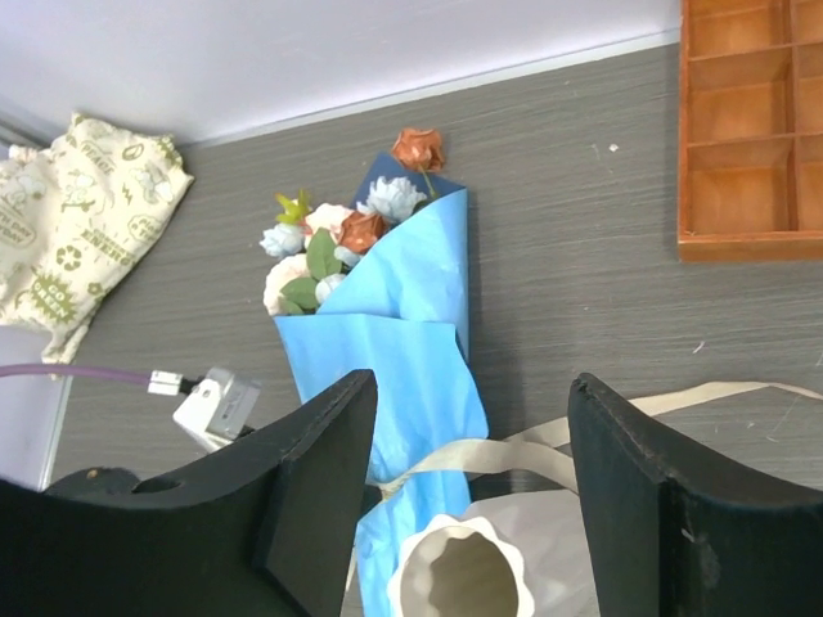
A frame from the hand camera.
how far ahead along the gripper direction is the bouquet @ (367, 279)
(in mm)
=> 274
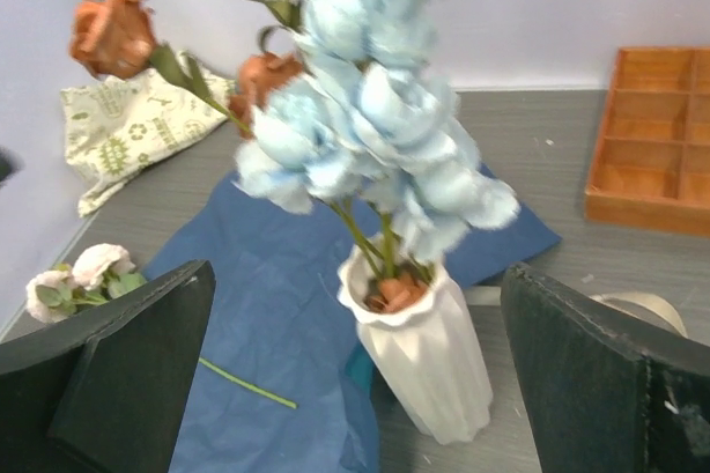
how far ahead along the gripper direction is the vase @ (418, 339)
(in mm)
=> 58
